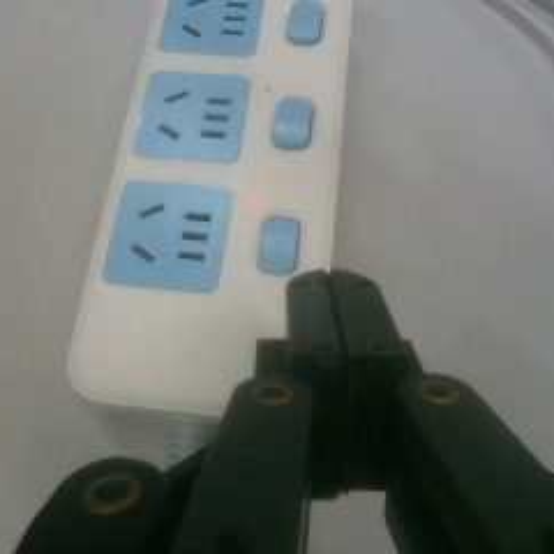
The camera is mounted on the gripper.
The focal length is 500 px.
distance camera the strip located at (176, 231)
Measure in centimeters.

Roughly 14.9 cm

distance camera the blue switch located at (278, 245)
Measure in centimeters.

Roughly 14.7 cm

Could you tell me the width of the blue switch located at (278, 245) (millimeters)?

Roughly 11 mm

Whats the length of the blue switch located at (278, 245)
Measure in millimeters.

Roughly 18 mm

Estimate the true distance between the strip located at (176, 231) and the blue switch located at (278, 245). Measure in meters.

Roughly 0.031 m

